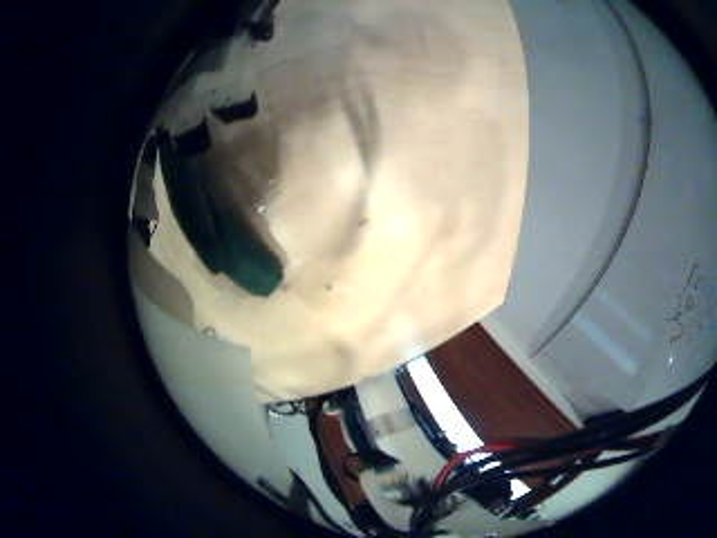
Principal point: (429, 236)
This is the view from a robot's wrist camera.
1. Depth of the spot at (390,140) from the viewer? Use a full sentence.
Measured from the camera, the spot at (390,140) is 10.9cm away.
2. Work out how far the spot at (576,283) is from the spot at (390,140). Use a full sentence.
The straight-line distance between the spot at (576,283) and the spot at (390,140) is 89.7cm.
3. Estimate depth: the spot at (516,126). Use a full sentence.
Measured from the camera, the spot at (516,126) is 15.7cm away.
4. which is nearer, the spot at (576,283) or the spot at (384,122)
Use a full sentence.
Out of the spot at (576,283) and the spot at (384,122), closest to the camera is the spot at (384,122).
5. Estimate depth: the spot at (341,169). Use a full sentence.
The spot at (341,169) sits 10.3cm from the camera.
